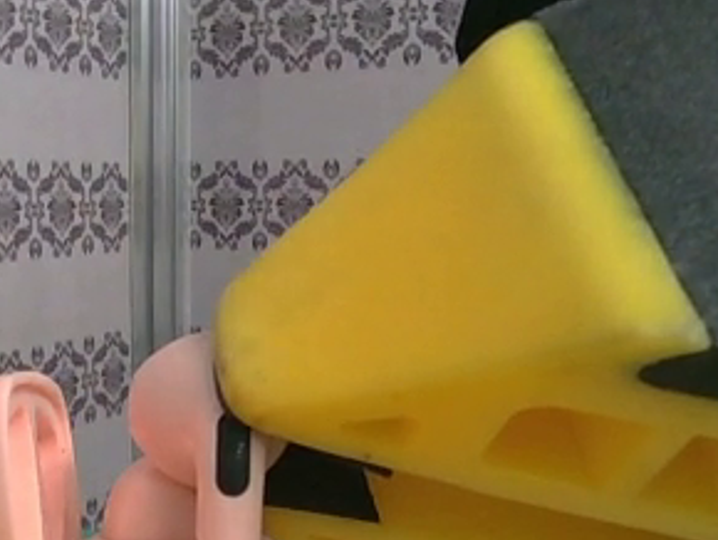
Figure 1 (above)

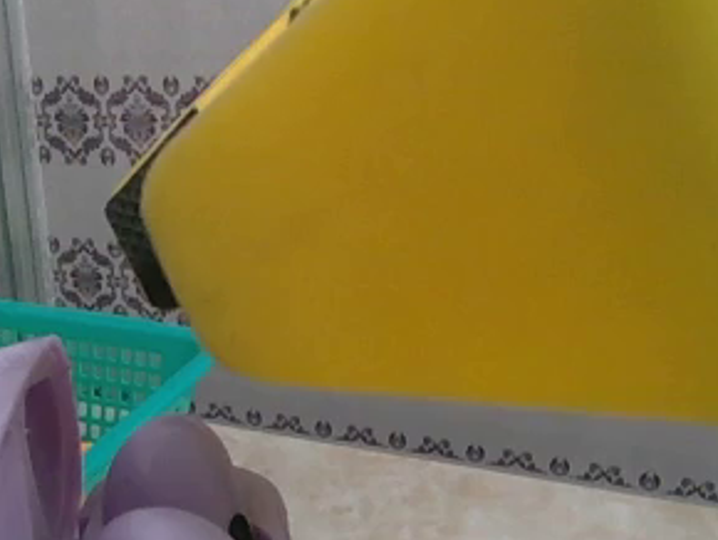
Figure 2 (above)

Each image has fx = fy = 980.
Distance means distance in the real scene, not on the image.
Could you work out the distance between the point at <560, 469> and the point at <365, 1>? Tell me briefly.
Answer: ~0.714 m
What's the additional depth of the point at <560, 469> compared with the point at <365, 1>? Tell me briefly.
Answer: Just about 0.682 m.
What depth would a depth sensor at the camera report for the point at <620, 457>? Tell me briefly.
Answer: I'd estimate 0.717 m.
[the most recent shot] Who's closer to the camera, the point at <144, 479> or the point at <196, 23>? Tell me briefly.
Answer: The point at <144, 479> is in front.
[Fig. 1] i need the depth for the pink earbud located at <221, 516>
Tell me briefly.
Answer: About 0.079 m from the camera.
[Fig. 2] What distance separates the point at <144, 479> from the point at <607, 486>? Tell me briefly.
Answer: About 0.676 m apart.
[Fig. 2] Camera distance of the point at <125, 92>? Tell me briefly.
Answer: Roughly 0.741 m from the viewpoint.
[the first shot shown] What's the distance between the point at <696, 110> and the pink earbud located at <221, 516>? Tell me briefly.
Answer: Approximately 0.050 m.
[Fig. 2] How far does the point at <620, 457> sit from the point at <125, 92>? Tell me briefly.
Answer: It's about 0.449 m.
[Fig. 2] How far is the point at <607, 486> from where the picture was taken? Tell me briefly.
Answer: It's roughly 0.725 m from the lens.
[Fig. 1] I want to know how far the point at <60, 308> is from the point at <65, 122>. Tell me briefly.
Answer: Approximately 0.139 m.
